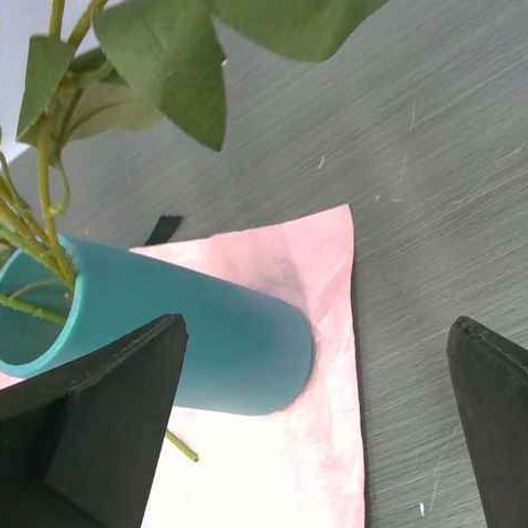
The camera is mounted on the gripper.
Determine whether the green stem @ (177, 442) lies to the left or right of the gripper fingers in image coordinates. left
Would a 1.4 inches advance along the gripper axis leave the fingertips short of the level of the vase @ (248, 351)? Yep.
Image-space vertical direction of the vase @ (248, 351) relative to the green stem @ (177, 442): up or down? up
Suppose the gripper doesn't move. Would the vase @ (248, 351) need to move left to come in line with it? Nope.
